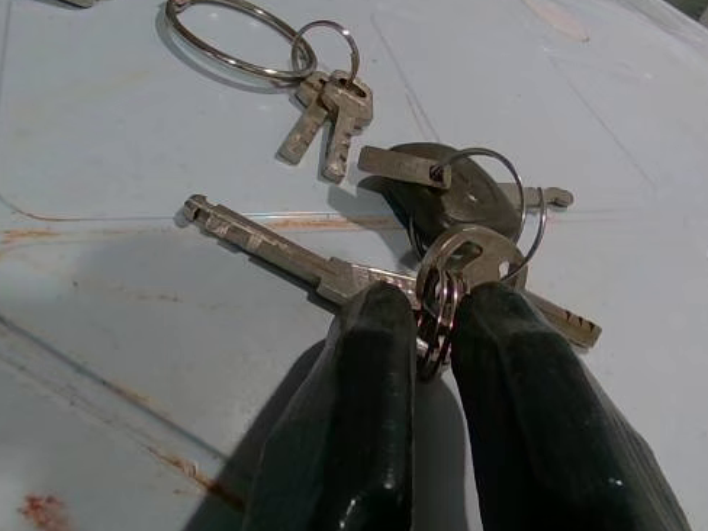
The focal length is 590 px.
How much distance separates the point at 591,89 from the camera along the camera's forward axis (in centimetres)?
26.1

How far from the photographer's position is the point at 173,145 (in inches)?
5.05

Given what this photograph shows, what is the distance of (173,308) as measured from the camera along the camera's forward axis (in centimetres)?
10.1

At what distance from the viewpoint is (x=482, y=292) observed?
103 mm

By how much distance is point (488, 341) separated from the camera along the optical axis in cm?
8.2

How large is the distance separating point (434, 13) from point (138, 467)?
216 millimetres

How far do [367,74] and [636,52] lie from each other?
234 millimetres

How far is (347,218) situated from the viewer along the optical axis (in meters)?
0.137

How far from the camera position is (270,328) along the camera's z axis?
0.107 meters

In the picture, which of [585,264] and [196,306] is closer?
[196,306]

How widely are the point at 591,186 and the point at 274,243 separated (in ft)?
0.416

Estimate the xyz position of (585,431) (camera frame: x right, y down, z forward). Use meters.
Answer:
(0.026, 0.018, 0.063)

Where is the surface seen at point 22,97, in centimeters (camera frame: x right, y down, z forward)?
(-6.7, -3.4, 12.1)

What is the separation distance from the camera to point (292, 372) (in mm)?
103

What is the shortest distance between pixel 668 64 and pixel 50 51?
1.142ft

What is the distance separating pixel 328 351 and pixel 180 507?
2.9 centimetres

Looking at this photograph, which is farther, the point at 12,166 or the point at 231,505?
the point at 12,166

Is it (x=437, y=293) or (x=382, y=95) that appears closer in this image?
(x=437, y=293)

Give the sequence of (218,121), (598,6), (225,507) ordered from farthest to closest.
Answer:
1. (598,6)
2. (218,121)
3. (225,507)

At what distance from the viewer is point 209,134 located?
135 mm

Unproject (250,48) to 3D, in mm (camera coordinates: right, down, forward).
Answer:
(-29, -60, 164)

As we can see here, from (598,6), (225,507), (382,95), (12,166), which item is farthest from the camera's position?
(598,6)

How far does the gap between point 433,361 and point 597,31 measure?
0.975 ft
